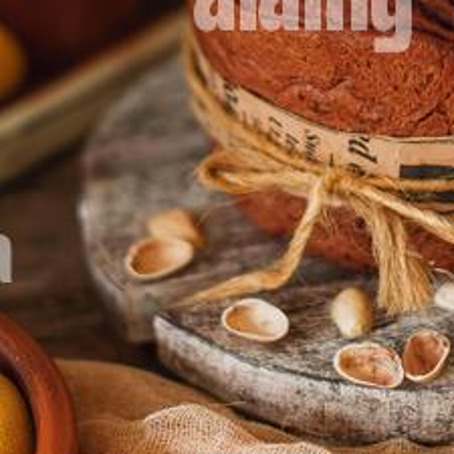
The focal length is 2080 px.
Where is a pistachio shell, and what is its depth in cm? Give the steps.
Position in the image: (370, 366)
Edge pixels: (335, 358), (402, 372)
Apparent size = √((402 - 335)² + (372 - 358)²) = 68 px
Physical size ≈ 2.1 cm
Distance from the camera = focal length · physical size / apparent size = 2080 · 2.1 / 68 = 64.2 cm
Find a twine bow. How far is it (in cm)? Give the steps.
Position in the image: (319, 194)
Edge pixels: (194, 111), (430, 273)
Apparent size = √((430 - 194)² + (273 - 111)²) = 286 px
Physical size ≈ 9.0 cm
Distance from the camera = focal length · physical size / apparent size = 2080 · 9.0 / 286 = 65.5 cm
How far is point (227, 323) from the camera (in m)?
0.653
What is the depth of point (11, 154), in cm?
76.7
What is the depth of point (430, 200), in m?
0.649
